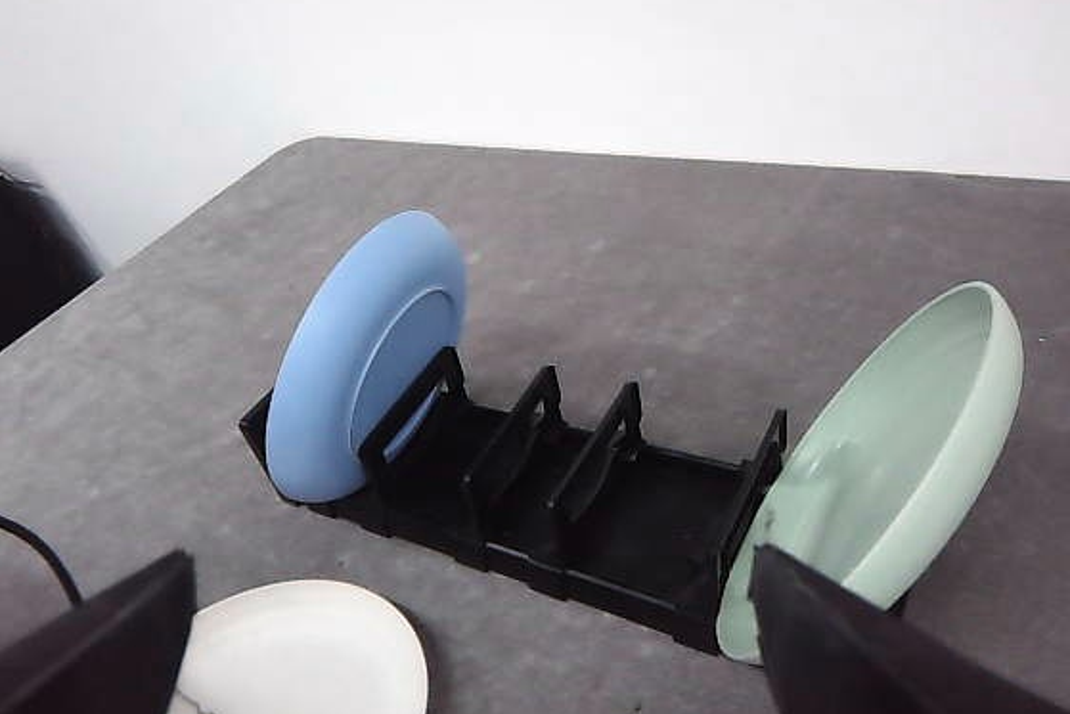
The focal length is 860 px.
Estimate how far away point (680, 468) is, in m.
0.541
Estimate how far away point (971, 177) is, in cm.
70.0
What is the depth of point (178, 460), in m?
0.692
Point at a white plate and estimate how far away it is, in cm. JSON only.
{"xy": [301, 682], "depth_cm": 49.9}
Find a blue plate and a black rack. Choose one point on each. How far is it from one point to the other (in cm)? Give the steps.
Blue plate: at (387, 305), depth ~ 49.1 cm
Black rack: at (617, 523), depth ~ 52.4 cm
Offset across the image ~ 18.8 cm
Depth offset = 52.4 - 49.1 = 3.3 cm
Distance = sqrt(offset across the image**2 + depth offset**2) = sqrt(18.8**2 + 3.3**2) = 19.1 cm
